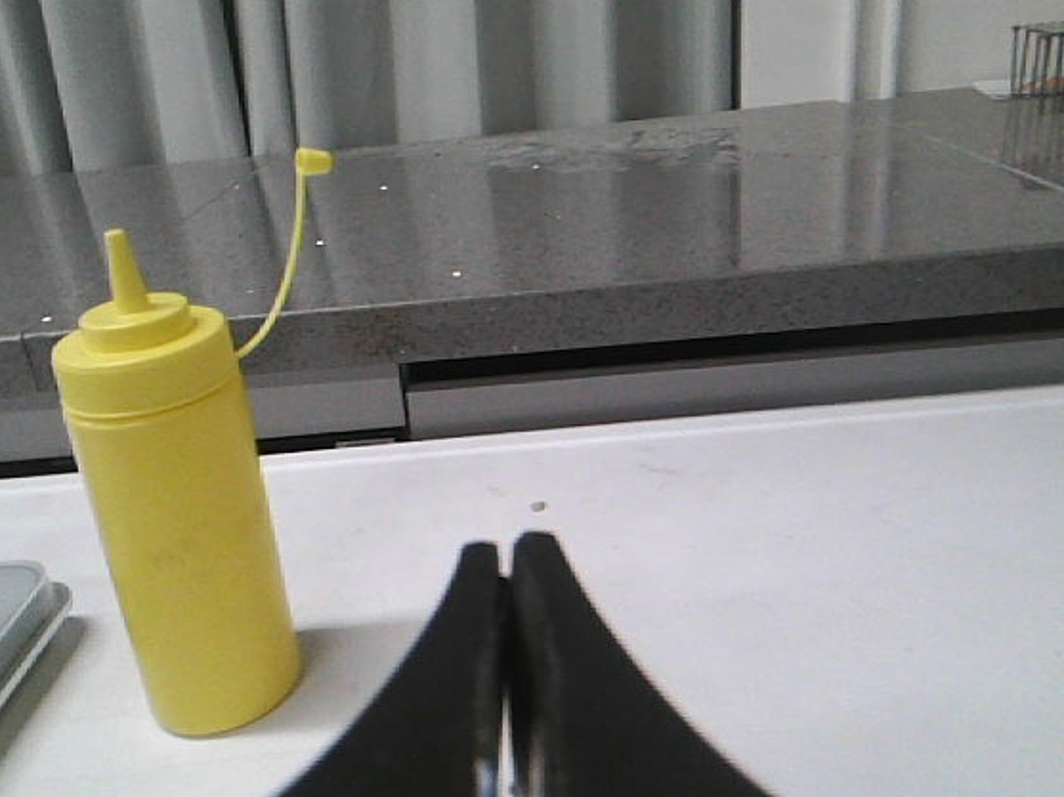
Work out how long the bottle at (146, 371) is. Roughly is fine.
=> 20 cm.
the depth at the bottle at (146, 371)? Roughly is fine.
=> 32 cm.
